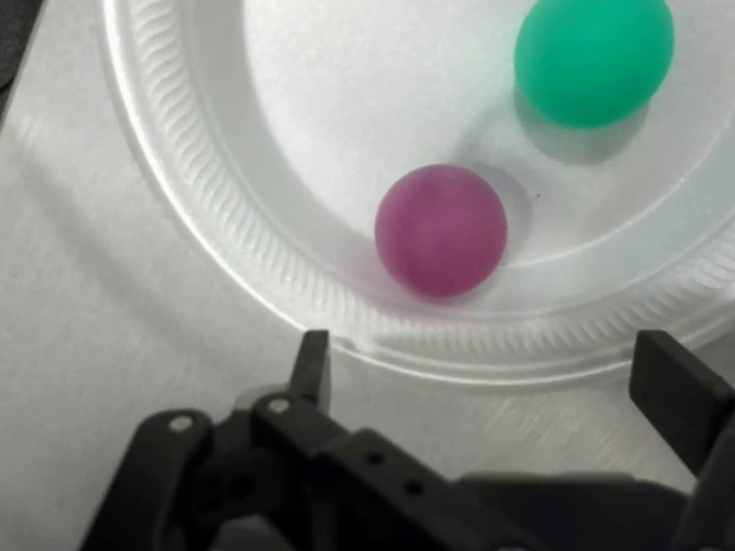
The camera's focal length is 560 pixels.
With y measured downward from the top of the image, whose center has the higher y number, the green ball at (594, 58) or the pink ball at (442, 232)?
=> the pink ball
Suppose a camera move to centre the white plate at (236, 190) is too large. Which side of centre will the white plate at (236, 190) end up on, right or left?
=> right
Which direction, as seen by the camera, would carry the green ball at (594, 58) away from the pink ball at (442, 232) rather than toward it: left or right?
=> right
